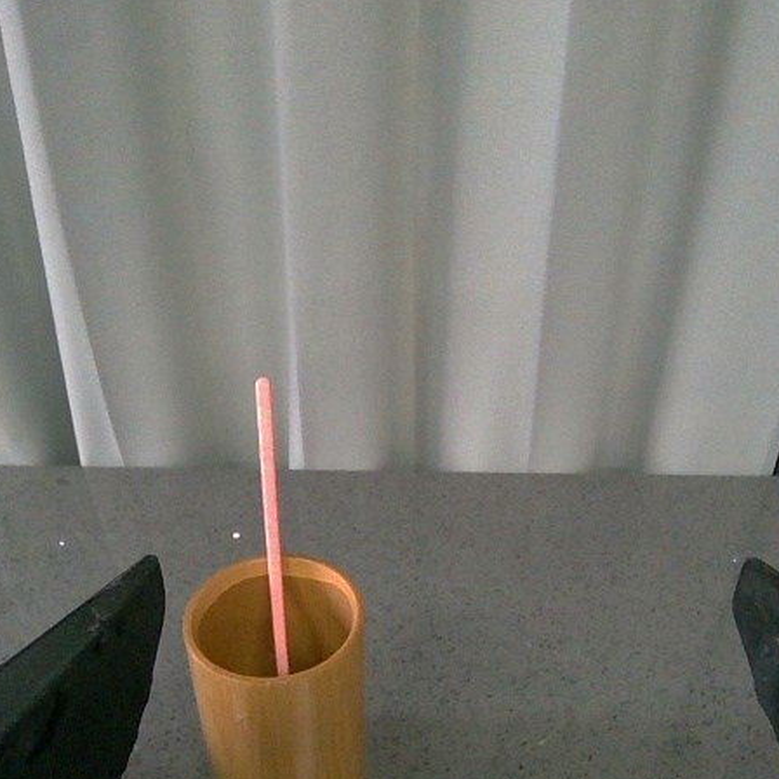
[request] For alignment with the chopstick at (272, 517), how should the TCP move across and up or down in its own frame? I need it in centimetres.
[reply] 6.0 centimetres to the left / 13.6 centimetres down
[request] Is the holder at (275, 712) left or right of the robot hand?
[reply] left
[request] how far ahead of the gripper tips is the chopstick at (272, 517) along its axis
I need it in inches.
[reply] 7.4 inches
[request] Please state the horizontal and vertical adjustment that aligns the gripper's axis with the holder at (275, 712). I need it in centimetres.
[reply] 5.1 centimetres to the left / 17.8 centimetres down
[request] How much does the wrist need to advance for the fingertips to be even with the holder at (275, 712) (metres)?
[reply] 0.111 metres
